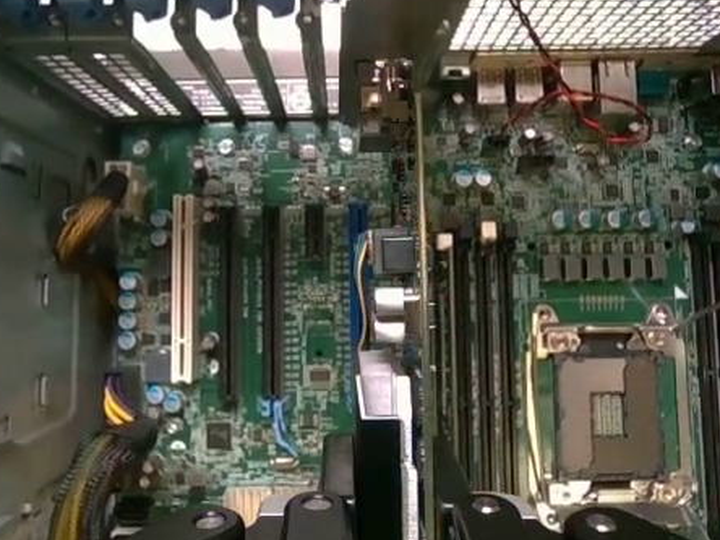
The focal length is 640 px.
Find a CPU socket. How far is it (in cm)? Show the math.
Position in the image: (610, 412)
Opposite edges: (551, 406), (688, 402)
Apparent span = √((688 - 551)² + (406 - 402)²) = 137 px
Physical span ≈ 6.5 cm
Distance from the camera = focal length × physical span / apparent span = 640 × 6.5 / 137 = 30.4 cm
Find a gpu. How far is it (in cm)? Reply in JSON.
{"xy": [383, 461], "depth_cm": 11.4}
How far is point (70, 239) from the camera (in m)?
0.241
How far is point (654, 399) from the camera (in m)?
0.297
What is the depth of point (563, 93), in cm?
27.5
